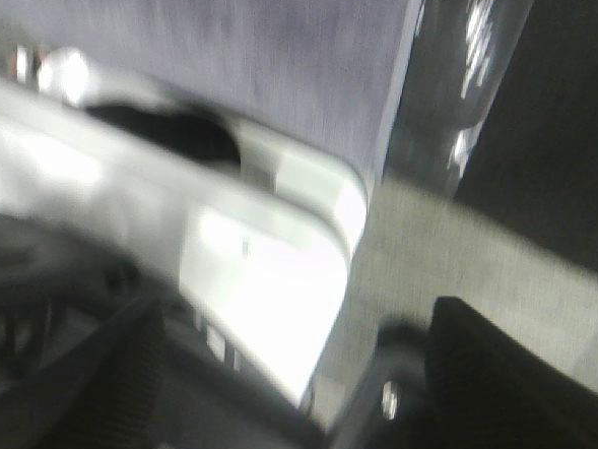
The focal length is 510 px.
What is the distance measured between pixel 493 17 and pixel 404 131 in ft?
0.195

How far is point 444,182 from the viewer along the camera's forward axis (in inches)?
9.59

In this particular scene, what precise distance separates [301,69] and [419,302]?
105.0 cm

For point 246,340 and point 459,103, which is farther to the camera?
point 246,340

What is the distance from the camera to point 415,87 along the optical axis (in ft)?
0.752

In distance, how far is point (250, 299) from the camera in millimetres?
513

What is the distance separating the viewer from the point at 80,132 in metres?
0.498

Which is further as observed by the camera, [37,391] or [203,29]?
[203,29]

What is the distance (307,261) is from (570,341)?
91.8cm

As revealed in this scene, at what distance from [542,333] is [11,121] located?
1119 millimetres

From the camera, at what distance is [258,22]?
22.8 centimetres

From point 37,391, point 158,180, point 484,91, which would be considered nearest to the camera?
point 37,391

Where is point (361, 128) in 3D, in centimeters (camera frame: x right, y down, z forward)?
(2.9, -4.5, 23.4)

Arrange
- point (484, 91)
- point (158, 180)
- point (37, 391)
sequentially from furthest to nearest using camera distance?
point (158, 180) → point (484, 91) → point (37, 391)

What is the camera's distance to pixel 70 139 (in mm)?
496

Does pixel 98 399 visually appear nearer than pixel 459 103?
Yes

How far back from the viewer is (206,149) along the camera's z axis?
55.0 centimetres

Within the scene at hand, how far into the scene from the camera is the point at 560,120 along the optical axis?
222mm

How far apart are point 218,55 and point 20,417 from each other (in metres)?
0.200

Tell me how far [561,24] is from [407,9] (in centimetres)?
6.3

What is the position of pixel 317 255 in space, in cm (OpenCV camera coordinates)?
(1.8, 3.0, 49.4)

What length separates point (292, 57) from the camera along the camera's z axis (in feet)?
0.755

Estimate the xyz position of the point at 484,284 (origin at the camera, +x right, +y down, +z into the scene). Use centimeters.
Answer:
(41.6, 13.5, 115.5)
